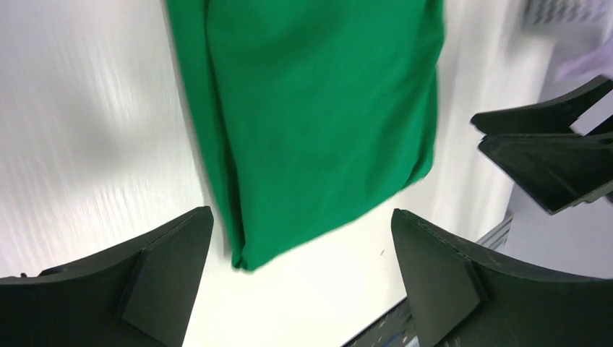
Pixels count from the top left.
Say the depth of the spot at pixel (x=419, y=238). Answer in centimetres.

11.3

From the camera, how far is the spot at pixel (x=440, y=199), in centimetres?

45.0

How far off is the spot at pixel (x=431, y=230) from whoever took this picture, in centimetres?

11.0

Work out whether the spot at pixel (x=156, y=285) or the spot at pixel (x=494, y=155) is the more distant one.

spot at pixel (x=494, y=155)

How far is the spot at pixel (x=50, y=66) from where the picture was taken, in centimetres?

14.0

